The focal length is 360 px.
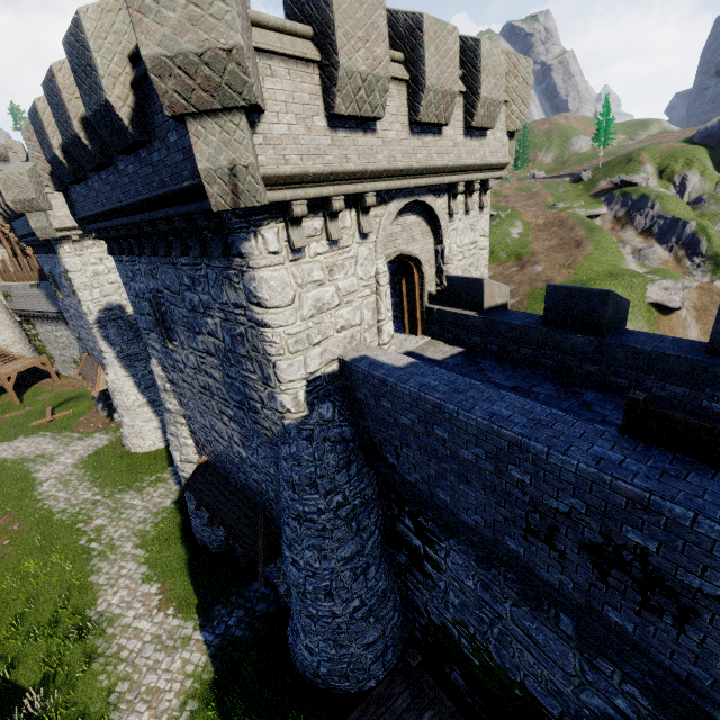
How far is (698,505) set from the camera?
12.3 feet

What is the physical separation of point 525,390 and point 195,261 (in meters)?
8.15

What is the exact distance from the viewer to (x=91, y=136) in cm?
788

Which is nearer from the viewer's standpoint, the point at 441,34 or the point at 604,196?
the point at 441,34

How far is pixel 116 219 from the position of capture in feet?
32.7

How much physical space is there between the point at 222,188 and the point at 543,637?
32.5 ft

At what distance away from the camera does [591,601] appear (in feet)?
16.6

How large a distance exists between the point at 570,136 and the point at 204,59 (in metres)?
95.3

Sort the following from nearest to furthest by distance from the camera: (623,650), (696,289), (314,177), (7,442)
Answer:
1. (623,650)
2. (314,177)
3. (7,442)
4. (696,289)

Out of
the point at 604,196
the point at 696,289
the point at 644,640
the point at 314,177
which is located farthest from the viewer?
the point at 604,196

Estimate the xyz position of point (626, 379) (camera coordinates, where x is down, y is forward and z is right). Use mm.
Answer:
(407, 7449, 5505)

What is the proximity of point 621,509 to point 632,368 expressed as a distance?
165 inches

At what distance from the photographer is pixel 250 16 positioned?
528 centimetres

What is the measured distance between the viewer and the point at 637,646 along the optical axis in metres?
4.70

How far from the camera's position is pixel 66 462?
80.1 feet

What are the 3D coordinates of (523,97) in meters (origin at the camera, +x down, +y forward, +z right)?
(-8.11, 11.12, 5.05)

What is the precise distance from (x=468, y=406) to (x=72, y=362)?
1715 inches

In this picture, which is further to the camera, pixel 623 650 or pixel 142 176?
pixel 142 176

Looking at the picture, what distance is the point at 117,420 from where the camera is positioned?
29.1m

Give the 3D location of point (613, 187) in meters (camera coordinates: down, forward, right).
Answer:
(-26.47, 55.19, 38.89)

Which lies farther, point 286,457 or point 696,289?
point 696,289

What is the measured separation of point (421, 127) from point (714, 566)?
30.3ft

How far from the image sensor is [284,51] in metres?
5.64
